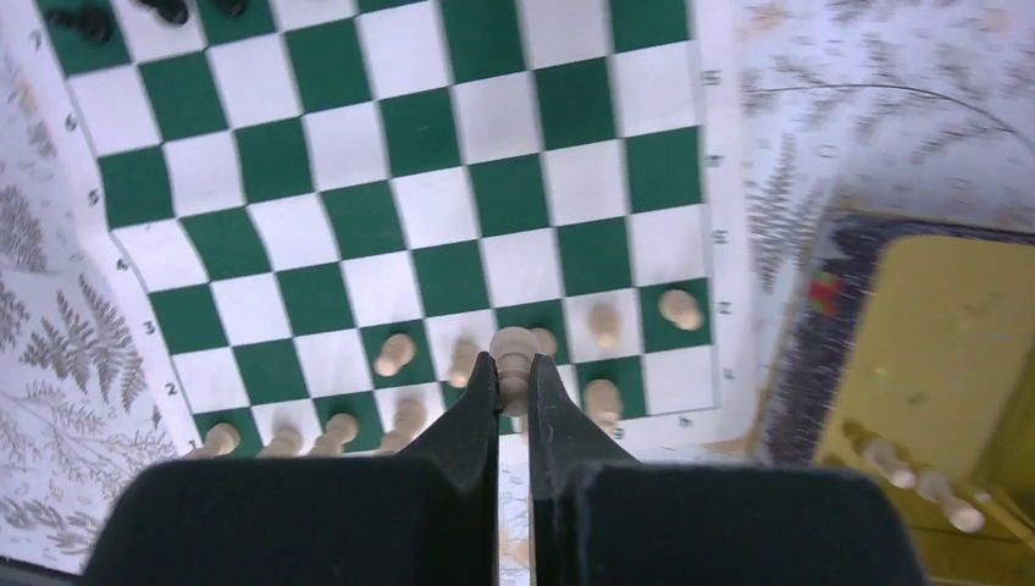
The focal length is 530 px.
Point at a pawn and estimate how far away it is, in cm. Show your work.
Position in the image: (397, 354)
Edge pixels: (376, 372), (410, 338)
Size in the image = √((410 - 376)² + (372 - 338)²) = 48 px
True size ≈ 2.5 cm
Distance from the camera = focal length · true size / size in the image = 530 · 2.5 / 48 = 27.6 cm
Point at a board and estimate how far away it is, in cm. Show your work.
Position in the image: (367, 170)
Edge pixels: (79, 230), (743, 217)
Size in the image = √((743 - 79)² + (230 - 217)²) = 664 px
True size ≈ 34.0 cm
Distance from the camera = focal length · true size / size in the image = 530 · 34.0 / 664 = 27.1 cm
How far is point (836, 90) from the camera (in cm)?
23.9
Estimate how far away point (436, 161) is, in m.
0.255
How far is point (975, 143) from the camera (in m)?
0.242
